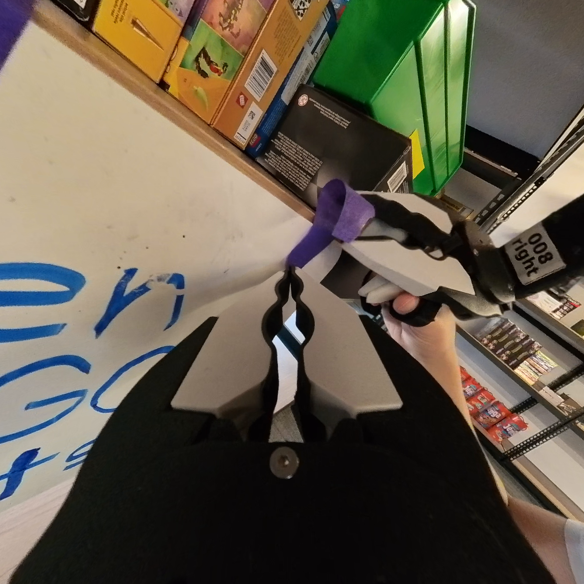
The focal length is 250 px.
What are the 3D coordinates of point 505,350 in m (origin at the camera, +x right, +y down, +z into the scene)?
(1.915, 0.525, 2.196)

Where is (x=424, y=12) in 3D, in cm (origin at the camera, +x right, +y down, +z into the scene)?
(10.1, -21.3, 18.7)

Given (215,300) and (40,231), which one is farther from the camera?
(215,300)

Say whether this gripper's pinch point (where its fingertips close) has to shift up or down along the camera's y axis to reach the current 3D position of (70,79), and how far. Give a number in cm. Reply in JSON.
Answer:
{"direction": "up", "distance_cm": 2.6}

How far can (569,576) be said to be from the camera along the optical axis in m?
0.22

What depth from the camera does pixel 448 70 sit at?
233mm

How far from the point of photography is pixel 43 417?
0.334 ft

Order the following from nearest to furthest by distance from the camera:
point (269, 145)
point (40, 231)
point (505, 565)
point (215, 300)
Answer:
point (505, 565) → point (40, 231) → point (215, 300) → point (269, 145)

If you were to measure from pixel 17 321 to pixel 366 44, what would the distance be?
0.995 ft

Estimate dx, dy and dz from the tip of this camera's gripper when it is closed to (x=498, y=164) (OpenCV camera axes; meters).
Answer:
(0.667, -0.397, 0.637)

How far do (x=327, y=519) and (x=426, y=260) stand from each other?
14.4cm

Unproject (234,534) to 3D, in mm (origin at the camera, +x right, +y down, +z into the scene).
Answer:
(-10, 41, 41)

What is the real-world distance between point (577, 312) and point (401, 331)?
299.6 cm

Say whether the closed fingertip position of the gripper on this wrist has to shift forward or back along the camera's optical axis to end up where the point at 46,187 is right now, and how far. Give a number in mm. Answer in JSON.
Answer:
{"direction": "back", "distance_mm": 98}

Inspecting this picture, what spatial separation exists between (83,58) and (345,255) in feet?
0.65

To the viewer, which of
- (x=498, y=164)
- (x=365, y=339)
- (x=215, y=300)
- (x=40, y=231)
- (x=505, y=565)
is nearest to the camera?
(x=505, y=565)

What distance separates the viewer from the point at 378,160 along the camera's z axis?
0.728ft

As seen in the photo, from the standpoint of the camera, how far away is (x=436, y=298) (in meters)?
0.15

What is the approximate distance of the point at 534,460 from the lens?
97.58 inches

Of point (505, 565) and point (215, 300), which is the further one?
point (215, 300)

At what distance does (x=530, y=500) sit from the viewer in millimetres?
1943

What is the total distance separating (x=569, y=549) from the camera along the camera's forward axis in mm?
229

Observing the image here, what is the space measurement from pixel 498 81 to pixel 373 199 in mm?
778

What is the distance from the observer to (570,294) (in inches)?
90.59

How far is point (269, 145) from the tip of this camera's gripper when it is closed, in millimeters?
197

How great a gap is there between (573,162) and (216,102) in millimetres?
3749

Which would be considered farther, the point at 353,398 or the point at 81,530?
the point at 353,398
